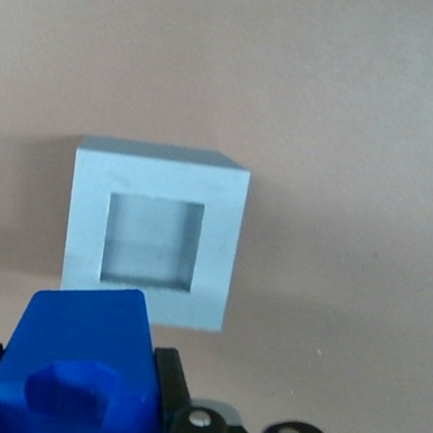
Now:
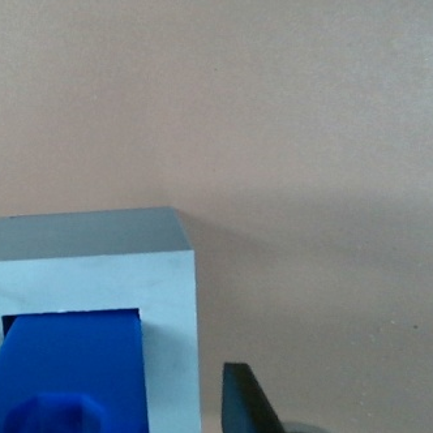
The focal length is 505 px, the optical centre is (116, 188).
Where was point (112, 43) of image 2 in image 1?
[184, 16]
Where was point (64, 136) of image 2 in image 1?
[140, 83]
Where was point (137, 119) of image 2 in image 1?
[196, 75]
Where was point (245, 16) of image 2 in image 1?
[285, 6]
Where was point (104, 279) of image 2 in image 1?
[184, 176]
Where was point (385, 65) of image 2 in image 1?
[381, 54]
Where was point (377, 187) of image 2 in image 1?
[366, 144]
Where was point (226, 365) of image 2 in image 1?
on the gripper
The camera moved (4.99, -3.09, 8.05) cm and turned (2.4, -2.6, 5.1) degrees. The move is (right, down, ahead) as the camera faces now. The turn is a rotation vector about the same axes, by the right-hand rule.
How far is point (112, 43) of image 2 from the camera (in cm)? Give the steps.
In image 1: (184, 16)
Lens distortion: small
With the camera's turn undone = (184, 16) rotated by (-2.4, 2.6, -5.1) degrees = (192, 32)
Disparity in x = 192 - 112 = 80 px
Pixels from centre = 192 - 116 = 76 px
Depth = (focal length * move right - pixels from centre * move ahead) / disparity = (505 * 4.99 - 76 * 8.05) / 80 = (2519.95 - 611.8) / 80 = 1908.15 / 80 = 23.9 cm
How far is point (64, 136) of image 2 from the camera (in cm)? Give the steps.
In image 1: (140, 83)
Lens distortion: small
With the camera's turn undone = (140, 83) rotated by (-2.4, 2.6, -5.1) degrees = (154, 102)
Disparity in x = 154 - 64 = 90 px
Pixels from centre = 154 - 116 = 38 px
Depth = (focal length * move right - pixels from centre * move ahead) / disparity = (505 * 4.99 - 38 * 8.05) / 90 = (2519.95 - 305.9) / 90 = 2214.05 / 90 = 24.6 cm
